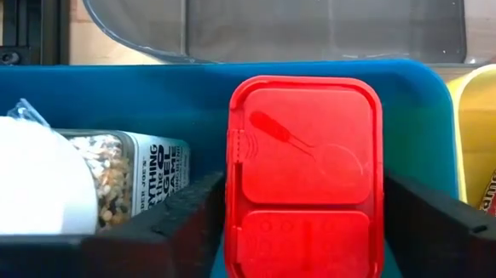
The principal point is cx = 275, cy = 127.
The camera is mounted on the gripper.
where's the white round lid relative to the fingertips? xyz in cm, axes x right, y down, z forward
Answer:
(-5.7, -0.5, -5.3)
